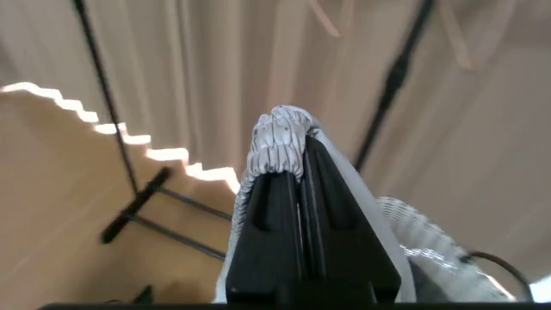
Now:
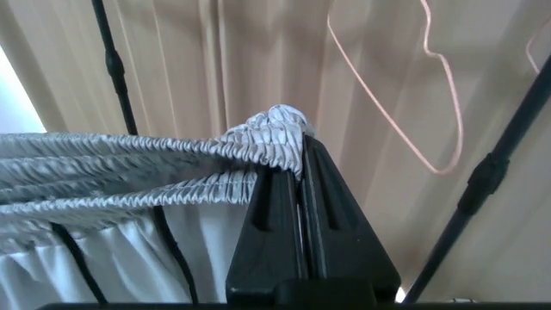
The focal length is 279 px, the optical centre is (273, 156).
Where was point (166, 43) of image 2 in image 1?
out of view
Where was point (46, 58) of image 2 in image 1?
out of view
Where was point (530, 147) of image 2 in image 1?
[447, 75]
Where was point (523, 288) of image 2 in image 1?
[439, 202]
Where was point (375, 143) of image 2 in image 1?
[325, 72]
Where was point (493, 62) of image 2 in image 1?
out of view
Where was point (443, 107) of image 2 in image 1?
[381, 37]
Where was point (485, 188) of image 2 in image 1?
[396, 84]
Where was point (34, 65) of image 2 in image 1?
out of view
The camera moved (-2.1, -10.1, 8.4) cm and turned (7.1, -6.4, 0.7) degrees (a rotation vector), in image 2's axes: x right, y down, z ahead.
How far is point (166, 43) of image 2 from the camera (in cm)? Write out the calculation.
In image 1: out of view, so can't triangulate
Depth by eye ≈ 67.4 cm
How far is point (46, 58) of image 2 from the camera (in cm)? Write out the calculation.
In image 1: out of view, so can't triangulate
Depth by eye ≈ 86.5 cm
